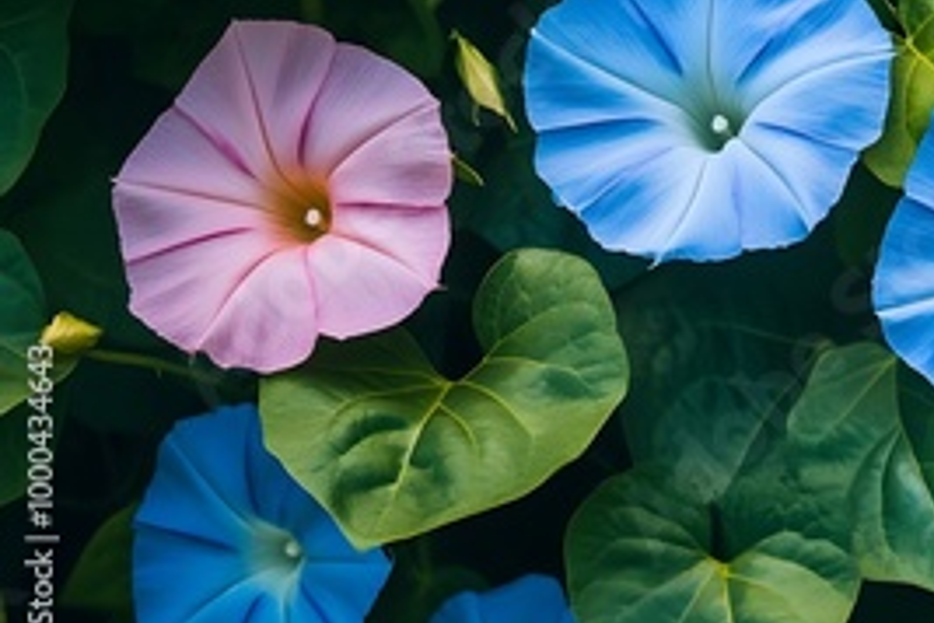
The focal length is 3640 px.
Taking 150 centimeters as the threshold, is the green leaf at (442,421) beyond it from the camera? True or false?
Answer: false
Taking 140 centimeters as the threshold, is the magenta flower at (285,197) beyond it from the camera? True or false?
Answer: false
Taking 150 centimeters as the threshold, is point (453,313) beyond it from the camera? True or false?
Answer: false
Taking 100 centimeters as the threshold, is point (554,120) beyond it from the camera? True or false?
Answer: false
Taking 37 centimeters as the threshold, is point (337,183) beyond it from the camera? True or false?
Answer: true
